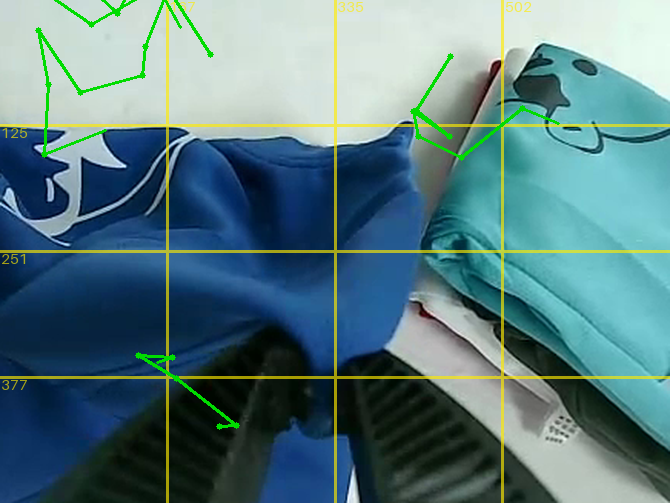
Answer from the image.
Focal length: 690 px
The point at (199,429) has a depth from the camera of 0.10 meters.
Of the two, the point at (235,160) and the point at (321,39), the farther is the point at (321,39).
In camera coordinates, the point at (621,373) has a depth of 0.23 meters.
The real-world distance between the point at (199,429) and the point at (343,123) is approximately 0.24 meters.
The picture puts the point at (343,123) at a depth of 0.32 meters.
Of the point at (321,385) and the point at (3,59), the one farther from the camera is the point at (3,59).
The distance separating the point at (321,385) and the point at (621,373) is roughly 0.14 meters.
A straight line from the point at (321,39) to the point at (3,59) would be 0.14 meters long.
